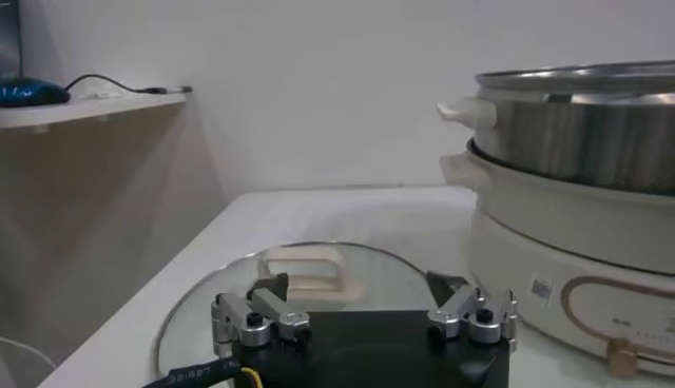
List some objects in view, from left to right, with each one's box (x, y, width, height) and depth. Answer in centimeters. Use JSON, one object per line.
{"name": "blue computer mouse", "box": [0, 78, 71, 30], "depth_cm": 46.7}
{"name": "white wall shelf", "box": [0, 94, 187, 37], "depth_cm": 41.0}
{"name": "glass pot lid", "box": [156, 242, 280, 133], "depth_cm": 34.4}
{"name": "stainless steel steamer pot", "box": [438, 61, 237, 134], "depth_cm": 22.1}
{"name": "white electric cooker", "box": [438, 61, 237, 318], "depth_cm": 24.6}

